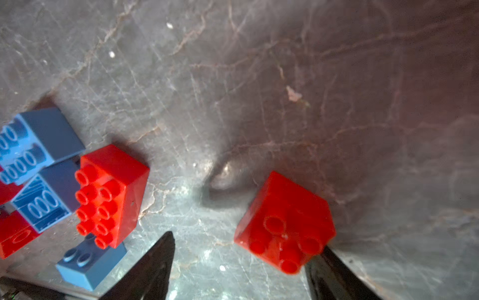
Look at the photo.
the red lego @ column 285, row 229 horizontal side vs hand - right
